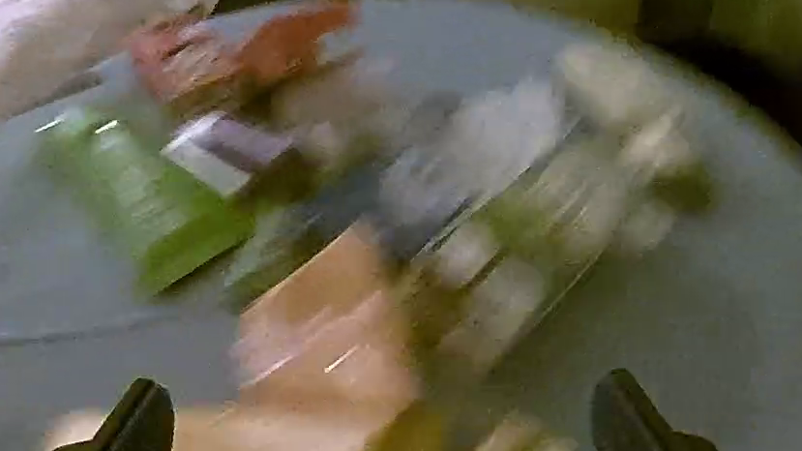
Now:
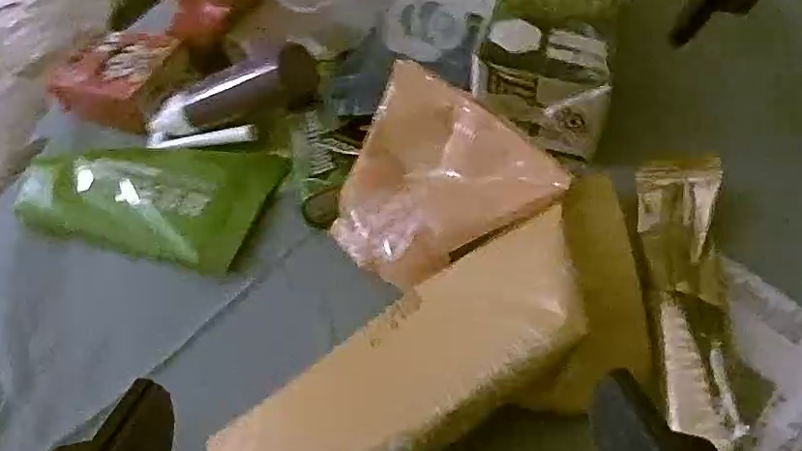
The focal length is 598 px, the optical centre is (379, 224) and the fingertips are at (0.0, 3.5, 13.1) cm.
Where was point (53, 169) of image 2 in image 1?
[89, 116]
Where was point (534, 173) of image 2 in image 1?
[391, 382]
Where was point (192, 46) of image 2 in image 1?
[249, 77]
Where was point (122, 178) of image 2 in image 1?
[129, 165]
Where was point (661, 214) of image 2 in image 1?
out of view
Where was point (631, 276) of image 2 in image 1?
out of view
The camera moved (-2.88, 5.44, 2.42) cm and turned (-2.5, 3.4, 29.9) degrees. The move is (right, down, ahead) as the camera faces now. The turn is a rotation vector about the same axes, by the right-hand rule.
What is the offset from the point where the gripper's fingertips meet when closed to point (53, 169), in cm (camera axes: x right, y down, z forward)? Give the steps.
Same point in image 1: (89, 116)
Lens distortion: too large to triangulate
Depth by eye ≈ 29.4 cm
Right of the camera ≈ -18.0 cm
Down from the camera ≈ -3.0 cm
Offset = (right, down, depth) − fingertips = (-18.0, -3.0, 29.4) − (0.0, 3.5, 13.1) = (-18.0, -6.5, 16.3) cm
If I closed now, would that point be between the fingertips? no
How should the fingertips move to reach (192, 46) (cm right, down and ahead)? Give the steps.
Same point in image 1: (249, 77)
Lens distortion: too large to triangulate
Depth by eye ≈ 29.0 cm
Right of the camera ≈ -9.7 cm
Down from the camera ≈ -9.2 cm
Offset = (right, down, depth) − fingertips = (-9.7, -9.2, 29.0) − (0.0, 3.5, 13.1) = (-9.7, -12.7, 15.9) cm
If I closed now, would that point be between the fingertips? no
